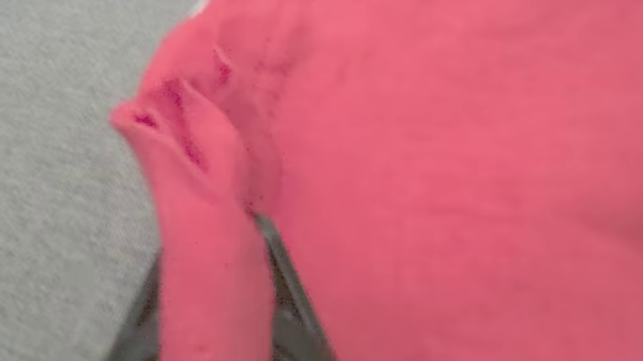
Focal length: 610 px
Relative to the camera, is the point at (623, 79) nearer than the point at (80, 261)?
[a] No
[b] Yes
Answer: a
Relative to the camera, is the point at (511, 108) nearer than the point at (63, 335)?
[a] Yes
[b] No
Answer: b
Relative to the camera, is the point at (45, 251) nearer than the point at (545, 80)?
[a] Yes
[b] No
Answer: a
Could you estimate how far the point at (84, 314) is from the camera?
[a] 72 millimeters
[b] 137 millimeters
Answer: b
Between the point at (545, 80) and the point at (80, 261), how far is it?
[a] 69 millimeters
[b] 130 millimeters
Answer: b
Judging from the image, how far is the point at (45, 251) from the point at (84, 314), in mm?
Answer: 22 millimeters
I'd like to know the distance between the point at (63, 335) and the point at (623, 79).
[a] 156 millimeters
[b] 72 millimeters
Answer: a
